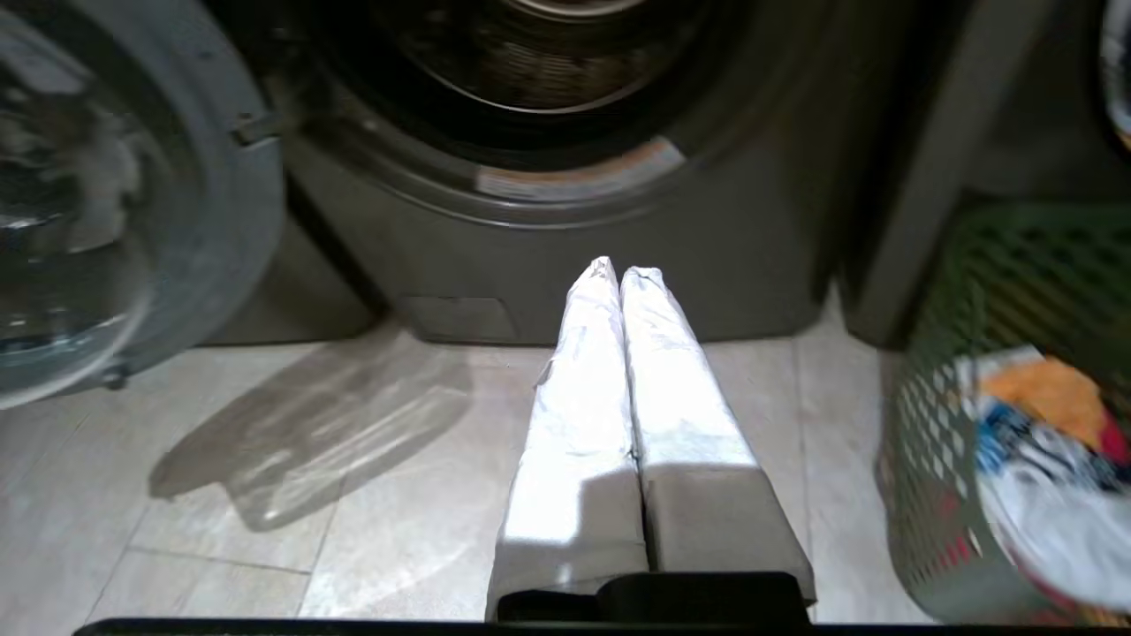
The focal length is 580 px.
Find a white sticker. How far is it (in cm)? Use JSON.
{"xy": [598, 179], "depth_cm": 66.4}
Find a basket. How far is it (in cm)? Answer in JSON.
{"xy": [1030, 288], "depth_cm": 63.4}
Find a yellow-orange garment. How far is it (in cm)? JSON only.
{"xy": [1043, 385], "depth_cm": 66.7}
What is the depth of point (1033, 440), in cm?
62.0
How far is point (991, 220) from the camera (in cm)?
57.7
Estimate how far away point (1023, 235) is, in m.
0.582
